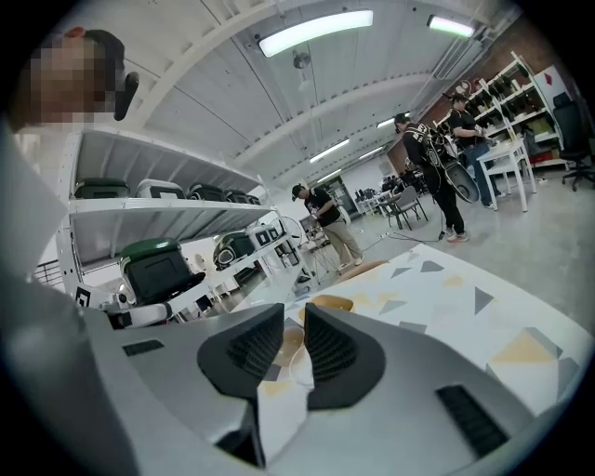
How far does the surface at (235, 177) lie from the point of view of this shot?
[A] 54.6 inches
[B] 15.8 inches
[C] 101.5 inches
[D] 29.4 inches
A
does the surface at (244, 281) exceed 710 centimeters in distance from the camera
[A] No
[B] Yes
A
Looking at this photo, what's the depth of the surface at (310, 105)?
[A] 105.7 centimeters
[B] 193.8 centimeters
B
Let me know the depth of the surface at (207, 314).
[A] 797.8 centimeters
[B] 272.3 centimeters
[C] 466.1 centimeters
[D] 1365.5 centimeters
B
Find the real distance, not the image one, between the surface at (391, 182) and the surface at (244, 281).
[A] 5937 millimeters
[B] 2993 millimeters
A
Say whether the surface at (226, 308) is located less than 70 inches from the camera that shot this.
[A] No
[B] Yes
A
